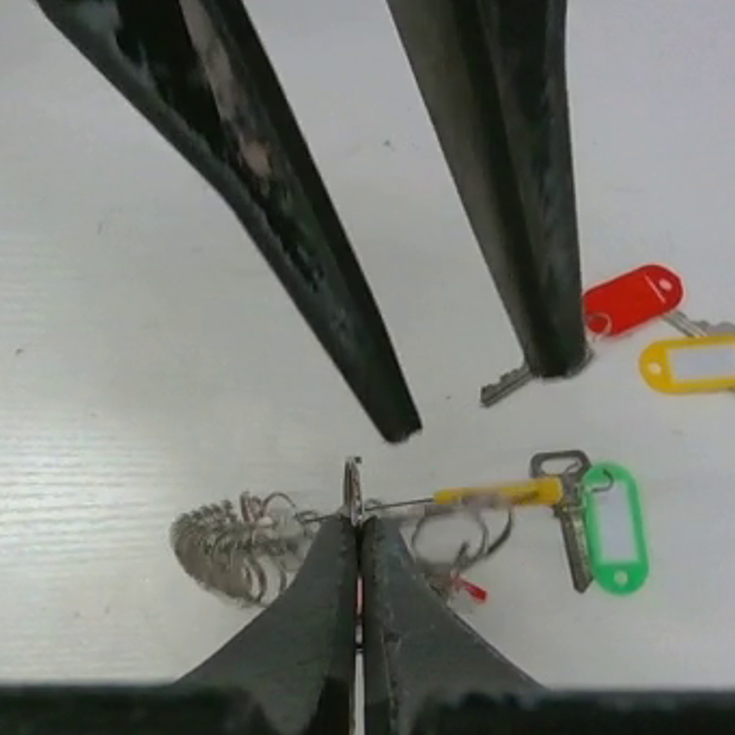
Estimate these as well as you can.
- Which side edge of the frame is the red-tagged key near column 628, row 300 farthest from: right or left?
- left
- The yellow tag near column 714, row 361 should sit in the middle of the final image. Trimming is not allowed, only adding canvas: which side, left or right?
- right
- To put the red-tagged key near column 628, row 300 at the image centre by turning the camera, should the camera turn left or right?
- right
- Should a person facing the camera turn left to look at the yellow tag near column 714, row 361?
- yes
